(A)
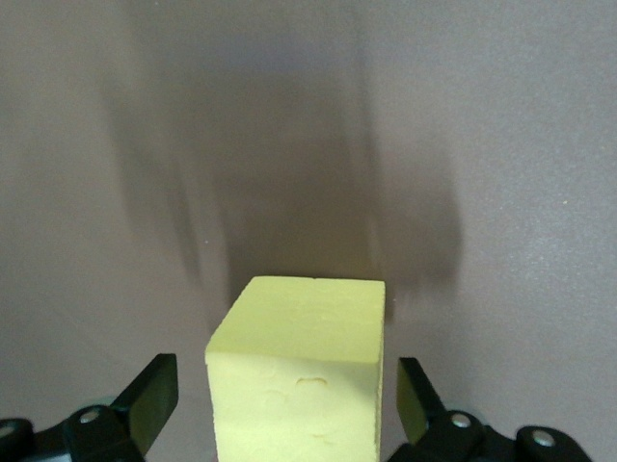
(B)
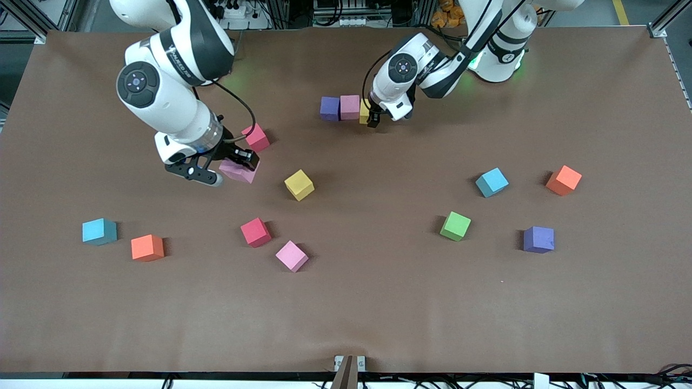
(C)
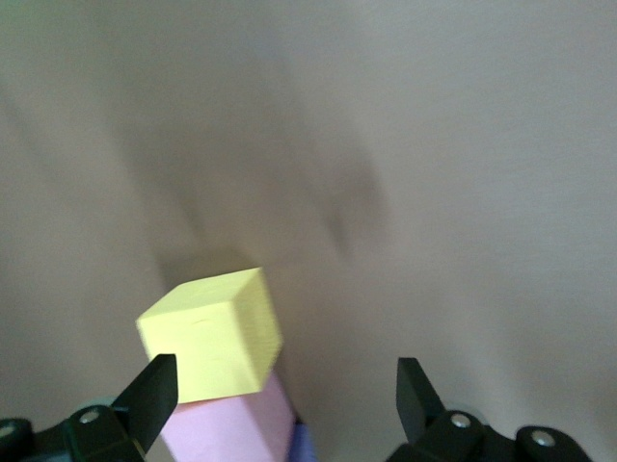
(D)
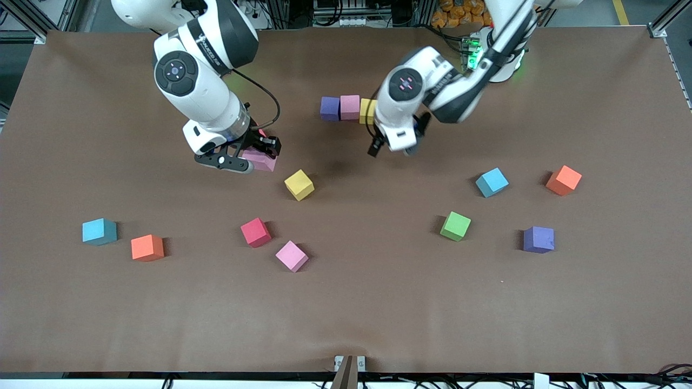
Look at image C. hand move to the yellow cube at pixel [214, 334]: Left by 4 cm, up by 0 cm, forward by 4 cm
